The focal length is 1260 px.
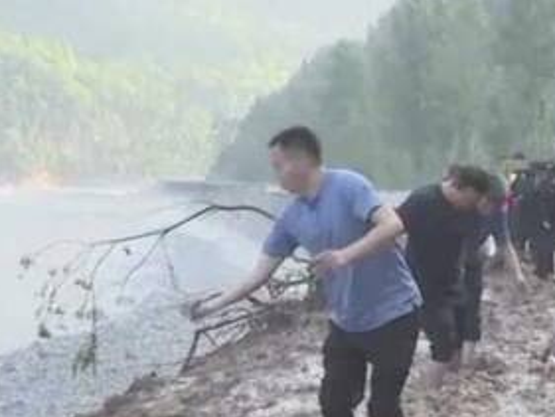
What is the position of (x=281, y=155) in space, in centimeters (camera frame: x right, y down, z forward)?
(2, -23, 549)

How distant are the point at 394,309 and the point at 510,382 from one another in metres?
3.12

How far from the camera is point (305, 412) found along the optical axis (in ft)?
27.1

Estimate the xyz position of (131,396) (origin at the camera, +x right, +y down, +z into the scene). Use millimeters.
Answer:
(-1305, 1675, 11346)

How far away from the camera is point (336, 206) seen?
5458mm

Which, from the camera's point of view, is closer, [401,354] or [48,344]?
[401,354]

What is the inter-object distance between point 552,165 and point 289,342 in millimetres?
3667

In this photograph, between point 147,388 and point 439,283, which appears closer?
point 439,283

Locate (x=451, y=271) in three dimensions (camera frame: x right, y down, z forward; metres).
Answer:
(1.00, 0.36, 7.24)

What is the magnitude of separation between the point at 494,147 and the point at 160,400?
4213cm

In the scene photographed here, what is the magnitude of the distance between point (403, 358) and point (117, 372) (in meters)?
12.8

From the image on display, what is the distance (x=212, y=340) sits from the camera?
46.7 ft

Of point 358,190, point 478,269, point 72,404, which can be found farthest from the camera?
point 72,404

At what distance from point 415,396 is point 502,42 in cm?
4391

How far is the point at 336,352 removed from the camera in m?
5.71

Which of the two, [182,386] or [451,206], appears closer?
[451,206]

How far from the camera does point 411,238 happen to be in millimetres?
7218

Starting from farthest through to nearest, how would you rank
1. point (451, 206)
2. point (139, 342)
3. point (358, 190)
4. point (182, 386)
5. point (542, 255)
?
point (139, 342), point (542, 255), point (182, 386), point (451, 206), point (358, 190)

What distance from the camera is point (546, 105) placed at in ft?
162

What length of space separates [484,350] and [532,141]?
131 feet

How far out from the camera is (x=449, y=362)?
796 cm

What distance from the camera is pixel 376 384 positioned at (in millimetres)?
5832

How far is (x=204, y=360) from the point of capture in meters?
12.2
